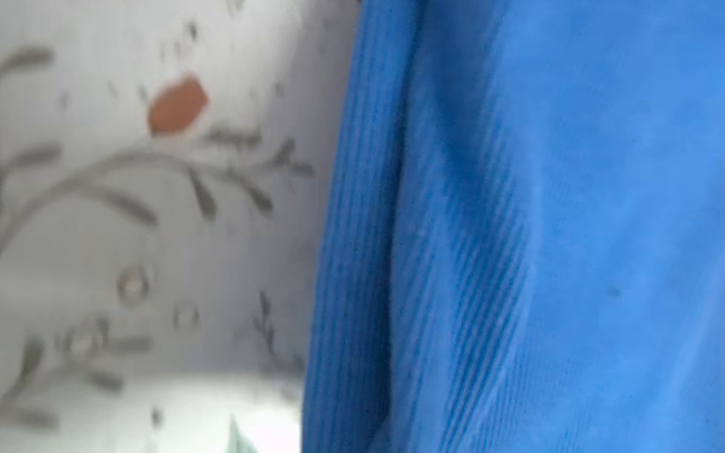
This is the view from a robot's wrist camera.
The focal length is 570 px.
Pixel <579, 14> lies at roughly 4 in from the camera.
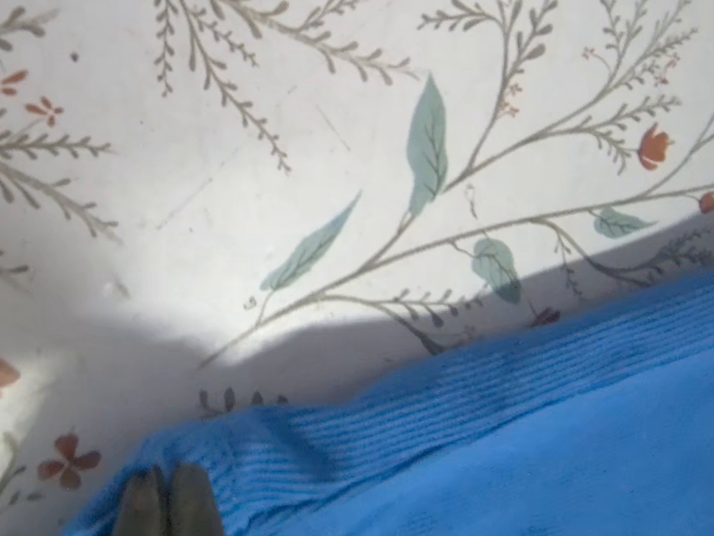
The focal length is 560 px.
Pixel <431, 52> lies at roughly 5 in from the camera.
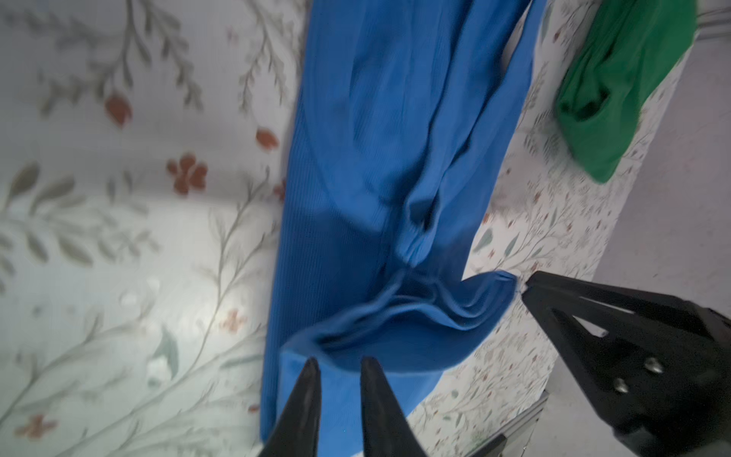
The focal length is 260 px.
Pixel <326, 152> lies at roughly 5 in from the camera.
